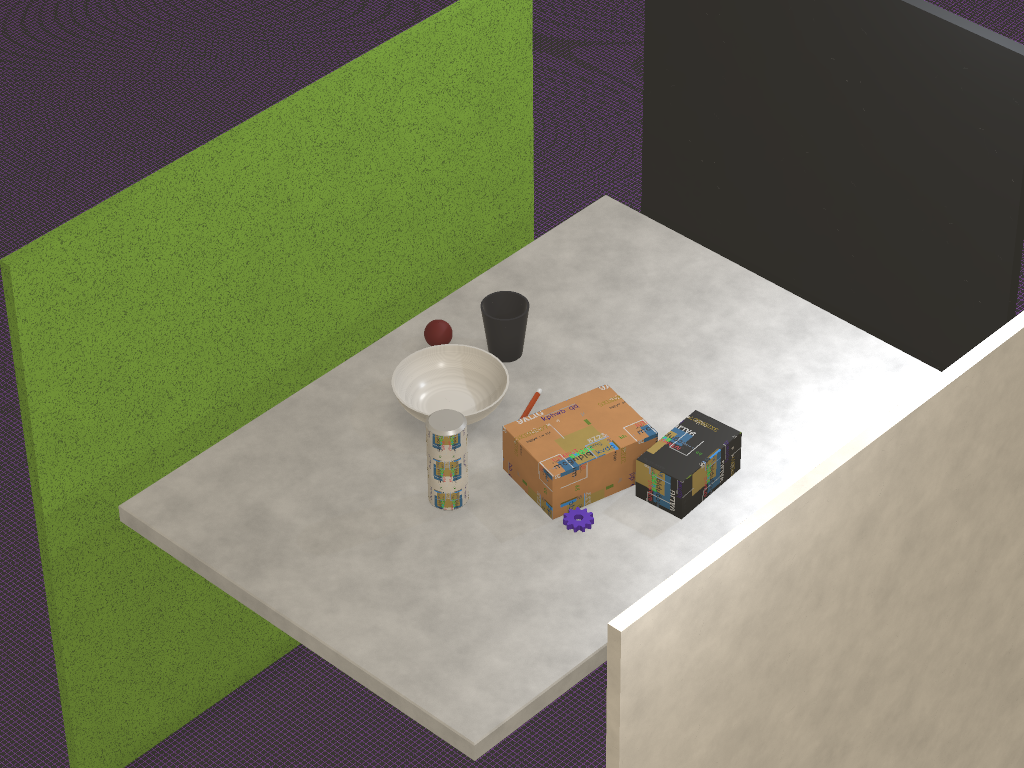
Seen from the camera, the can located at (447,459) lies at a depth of 409 centimeters.
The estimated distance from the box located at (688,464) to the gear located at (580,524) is 16 centimeters.
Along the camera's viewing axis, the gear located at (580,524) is 411 centimeters out.
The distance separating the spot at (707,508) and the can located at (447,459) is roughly 35 centimeters.
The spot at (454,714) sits 385 centimeters from the camera.
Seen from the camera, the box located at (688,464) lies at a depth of 411 centimeters.
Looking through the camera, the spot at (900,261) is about 445 centimeters away.
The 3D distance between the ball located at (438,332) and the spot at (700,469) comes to 48 centimeters.
